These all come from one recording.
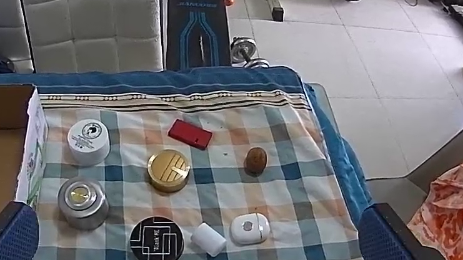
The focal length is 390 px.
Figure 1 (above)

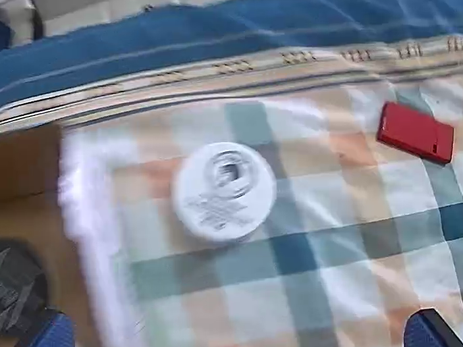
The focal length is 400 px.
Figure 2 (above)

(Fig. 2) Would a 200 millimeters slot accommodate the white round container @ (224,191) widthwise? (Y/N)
Y
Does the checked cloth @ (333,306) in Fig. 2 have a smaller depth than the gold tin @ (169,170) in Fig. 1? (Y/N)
Y
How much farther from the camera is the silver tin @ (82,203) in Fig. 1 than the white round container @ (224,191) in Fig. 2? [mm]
240
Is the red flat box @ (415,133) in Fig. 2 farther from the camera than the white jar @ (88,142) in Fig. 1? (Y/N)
N
